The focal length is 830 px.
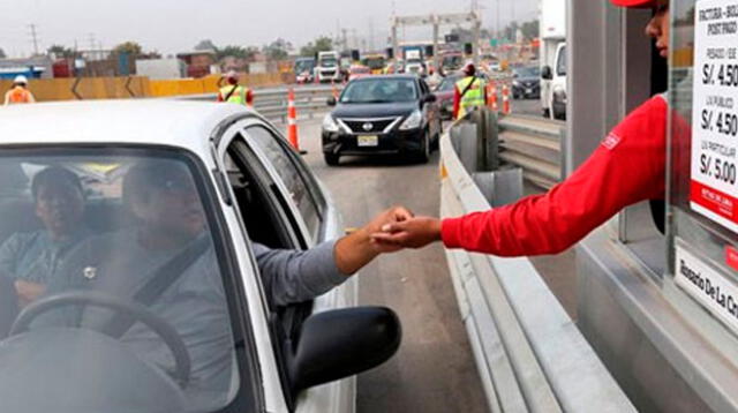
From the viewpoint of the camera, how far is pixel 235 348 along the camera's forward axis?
2080 millimetres

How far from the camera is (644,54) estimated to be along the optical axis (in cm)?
329

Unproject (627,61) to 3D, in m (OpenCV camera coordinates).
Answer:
(1.04, -0.58, 3.34)

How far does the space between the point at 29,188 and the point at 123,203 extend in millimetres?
290

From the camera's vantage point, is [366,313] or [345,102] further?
[345,102]

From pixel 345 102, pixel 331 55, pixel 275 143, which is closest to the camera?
pixel 275 143

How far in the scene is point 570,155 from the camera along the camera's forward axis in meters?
3.76

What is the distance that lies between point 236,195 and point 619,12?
1720 millimetres

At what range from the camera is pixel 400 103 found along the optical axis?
16.7m

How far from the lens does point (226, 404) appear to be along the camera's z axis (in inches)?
77.9

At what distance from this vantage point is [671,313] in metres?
2.37

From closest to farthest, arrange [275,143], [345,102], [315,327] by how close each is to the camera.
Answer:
[315,327]
[275,143]
[345,102]

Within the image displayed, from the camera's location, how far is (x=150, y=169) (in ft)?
7.88

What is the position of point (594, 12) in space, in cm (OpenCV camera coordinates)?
(97, -84, 360)

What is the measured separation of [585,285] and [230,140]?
1591 millimetres

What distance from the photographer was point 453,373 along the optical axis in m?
4.99

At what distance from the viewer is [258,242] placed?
10.9ft

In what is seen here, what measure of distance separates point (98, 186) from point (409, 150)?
13.5 meters

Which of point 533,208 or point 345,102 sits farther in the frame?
point 345,102

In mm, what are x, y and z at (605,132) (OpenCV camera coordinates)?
(1014, -318, 3559)

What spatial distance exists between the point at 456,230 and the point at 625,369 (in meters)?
0.97

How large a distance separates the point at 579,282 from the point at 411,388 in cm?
152

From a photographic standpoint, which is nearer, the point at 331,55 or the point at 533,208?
the point at 533,208
